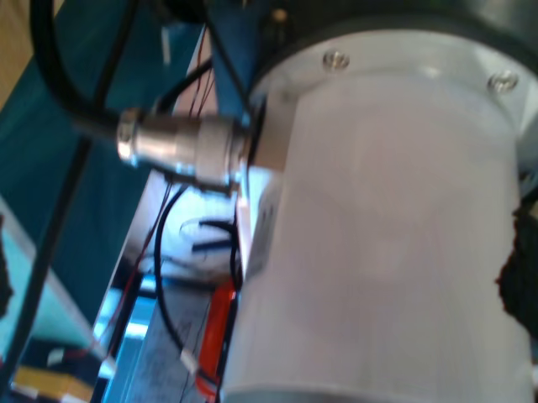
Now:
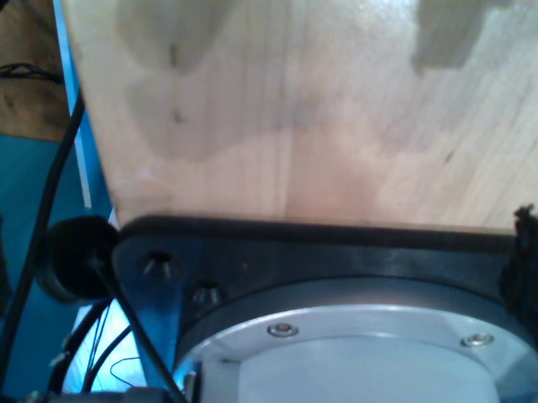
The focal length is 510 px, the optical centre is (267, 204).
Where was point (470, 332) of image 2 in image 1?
[497, 69]
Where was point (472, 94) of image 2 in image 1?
out of view
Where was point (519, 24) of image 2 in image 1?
out of view
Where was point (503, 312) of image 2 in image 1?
[531, 48]
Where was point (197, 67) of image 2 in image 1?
out of view
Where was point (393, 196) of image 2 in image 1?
out of view
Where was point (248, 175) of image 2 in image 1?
out of view
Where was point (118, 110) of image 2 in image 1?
out of view
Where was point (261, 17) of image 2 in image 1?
out of view
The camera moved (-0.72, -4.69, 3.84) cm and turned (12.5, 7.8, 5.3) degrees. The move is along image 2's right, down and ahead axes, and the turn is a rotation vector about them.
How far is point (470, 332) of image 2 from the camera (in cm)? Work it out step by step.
Same point in image 1: (497, 69)
Lens distortion: small
Without the rotation = (497, 69) rotated by (-12.5, -7.8, -5.3) degrees = (404, 171)
Disparity in y = 171 - 332 = -161 px
Pixels from centre = 171 - 204 = -33 px
Depth = (focal length · move down - pixels from centre · move ahead) / disparity = (510 · (-4.69) - (-33) · 3.84) / (-161) = (-2391.9 - (-126.72)) / (-161) = -2265.18 / (-161) = 14.1 cm
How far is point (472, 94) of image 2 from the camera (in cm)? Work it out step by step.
Same point in image 1: out of view, so can't triangulate
Estimated depth ≈ 10.5 cm
